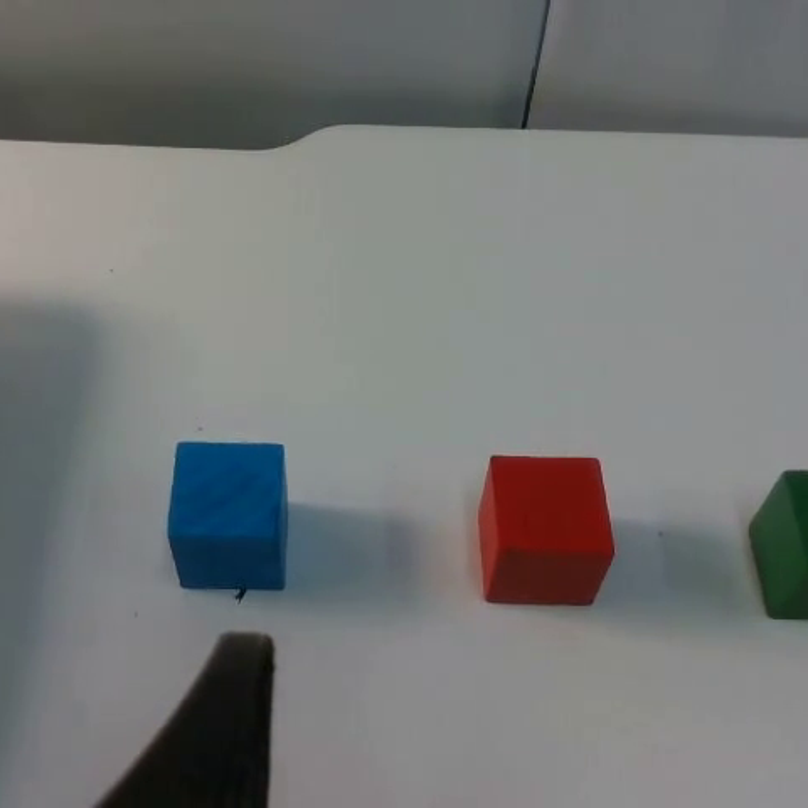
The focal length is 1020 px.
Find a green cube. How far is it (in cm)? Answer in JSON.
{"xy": [807, 544], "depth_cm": 41.7}
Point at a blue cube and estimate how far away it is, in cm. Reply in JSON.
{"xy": [228, 514], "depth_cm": 42.3}
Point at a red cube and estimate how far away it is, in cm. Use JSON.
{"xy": [544, 531], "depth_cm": 41.7}
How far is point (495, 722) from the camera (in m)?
0.419
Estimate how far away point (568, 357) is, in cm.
53.7
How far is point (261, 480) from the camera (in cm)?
43.3
